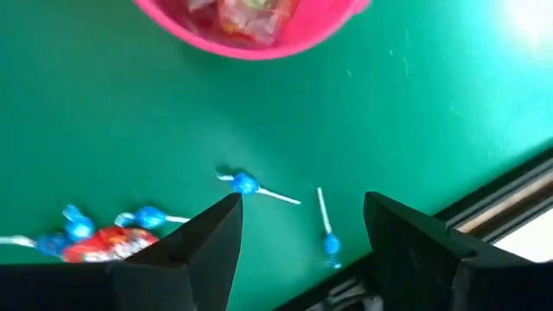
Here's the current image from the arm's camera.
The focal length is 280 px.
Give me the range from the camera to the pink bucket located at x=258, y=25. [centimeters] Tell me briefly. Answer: I'd estimate 18.1 cm.
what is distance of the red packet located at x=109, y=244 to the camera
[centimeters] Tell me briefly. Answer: 25.9 cm.
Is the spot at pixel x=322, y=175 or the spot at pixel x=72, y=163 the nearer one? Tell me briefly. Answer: the spot at pixel x=72, y=163
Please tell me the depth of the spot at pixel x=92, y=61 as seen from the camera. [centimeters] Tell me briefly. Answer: I'd say 23.1 cm.
